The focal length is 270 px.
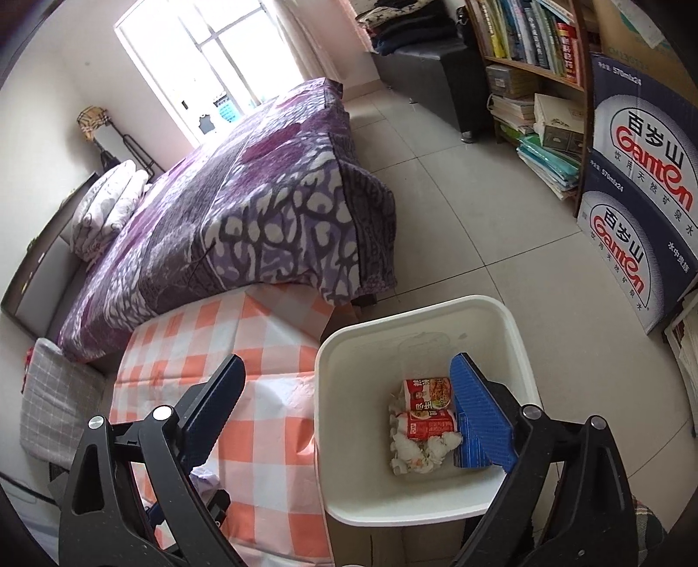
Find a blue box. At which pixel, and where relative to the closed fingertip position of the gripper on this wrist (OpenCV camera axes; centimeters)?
(469,445), offset (18.8, 21.7, 20.8)

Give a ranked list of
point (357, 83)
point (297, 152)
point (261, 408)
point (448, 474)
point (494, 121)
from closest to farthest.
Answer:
point (261, 408) → point (448, 474) → point (297, 152) → point (494, 121) → point (357, 83)

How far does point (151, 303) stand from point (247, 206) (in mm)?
368

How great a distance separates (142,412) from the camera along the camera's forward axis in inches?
14.15

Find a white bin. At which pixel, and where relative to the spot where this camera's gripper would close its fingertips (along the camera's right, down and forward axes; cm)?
(519, 349), offset (16.3, 2.6, 8.7)

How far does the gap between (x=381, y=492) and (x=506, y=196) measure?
784 mm

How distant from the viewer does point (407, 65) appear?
92.2 cm

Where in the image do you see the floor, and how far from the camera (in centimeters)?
[458,196], 73.6 centimeters

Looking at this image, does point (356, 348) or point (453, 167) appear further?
point (453, 167)

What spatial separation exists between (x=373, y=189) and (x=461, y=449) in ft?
1.475

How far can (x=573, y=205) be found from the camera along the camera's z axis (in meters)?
0.544

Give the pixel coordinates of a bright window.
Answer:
(205,61)

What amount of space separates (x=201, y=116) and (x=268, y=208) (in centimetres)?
254.6

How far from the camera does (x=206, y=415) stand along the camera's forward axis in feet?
0.243

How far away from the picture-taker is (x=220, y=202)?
490mm

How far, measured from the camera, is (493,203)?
67.0cm

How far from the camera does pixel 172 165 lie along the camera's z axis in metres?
2.058

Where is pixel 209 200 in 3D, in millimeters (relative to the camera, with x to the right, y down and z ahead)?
(-317, -191, 532)

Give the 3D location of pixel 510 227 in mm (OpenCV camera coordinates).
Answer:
(420, -150, 602)

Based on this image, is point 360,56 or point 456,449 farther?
point 360,56

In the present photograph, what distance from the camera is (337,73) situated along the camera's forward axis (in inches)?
63.71
